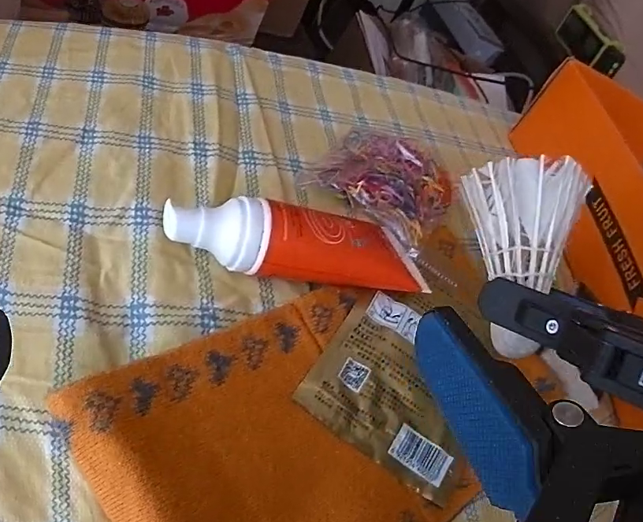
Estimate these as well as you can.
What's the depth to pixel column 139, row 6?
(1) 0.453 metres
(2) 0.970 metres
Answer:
(1)
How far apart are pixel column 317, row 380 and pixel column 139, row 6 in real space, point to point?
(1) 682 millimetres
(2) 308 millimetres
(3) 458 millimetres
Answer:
(3)
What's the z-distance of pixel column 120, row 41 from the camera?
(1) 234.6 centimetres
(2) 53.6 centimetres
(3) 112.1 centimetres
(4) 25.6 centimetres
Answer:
(4)
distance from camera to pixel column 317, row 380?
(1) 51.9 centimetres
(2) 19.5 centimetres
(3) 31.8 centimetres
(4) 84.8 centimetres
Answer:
(2)
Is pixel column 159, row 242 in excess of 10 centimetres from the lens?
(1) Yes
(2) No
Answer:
(1)
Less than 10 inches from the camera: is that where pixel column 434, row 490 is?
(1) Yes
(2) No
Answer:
(1)
